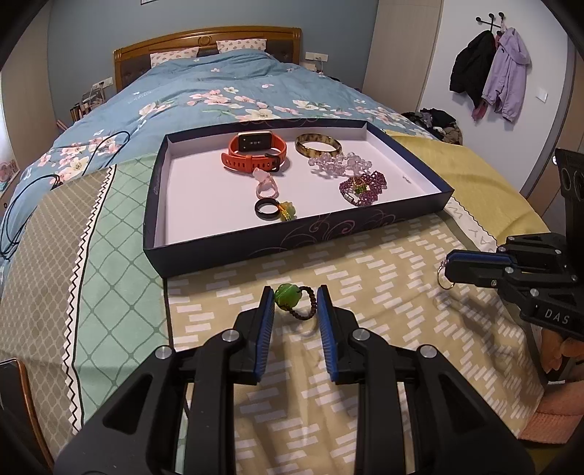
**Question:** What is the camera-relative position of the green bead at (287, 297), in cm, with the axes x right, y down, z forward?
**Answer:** (-0.4, 3.4, 11.9)

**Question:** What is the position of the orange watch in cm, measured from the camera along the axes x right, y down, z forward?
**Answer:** (-6.0, -7.8, 21.6)

